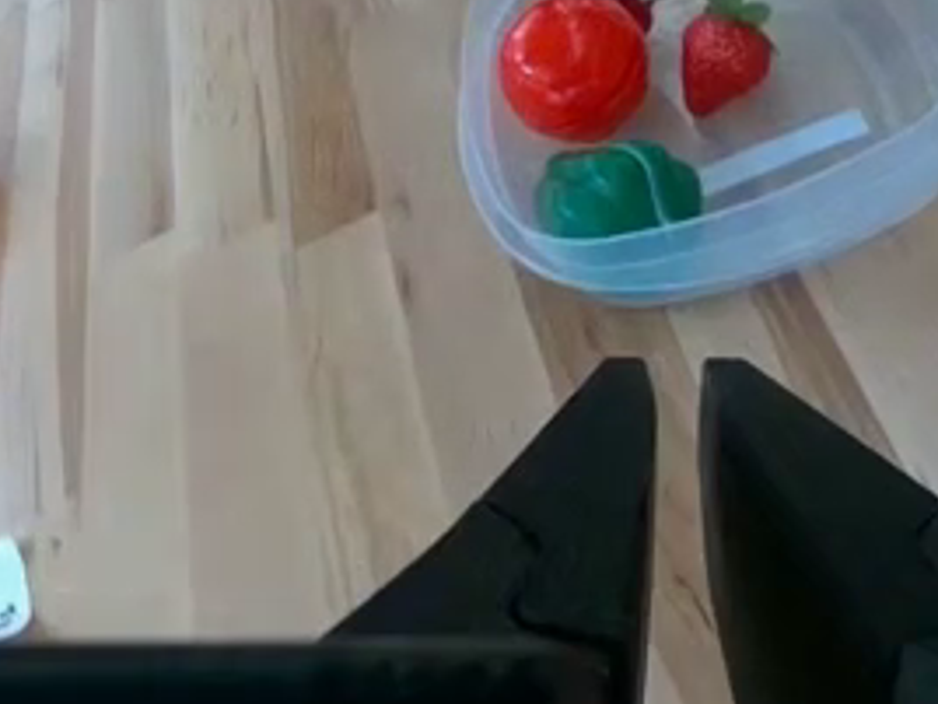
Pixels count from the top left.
Q: Sweeping the red tomato near (575,54) farther from the small strawberry near (726,40): fingers go on which side of the red tomato near (575,54), left or right, in the camera view?
A: right
Q: Tallying items from right to left across the image, does the small strawberry near (726,40) get tallied before the red tomato near (575,54)?
A: yes
Q: To move the green pepper near (617,190) farther from the frame's centre, would a right or left pan of the camera help?
A: left
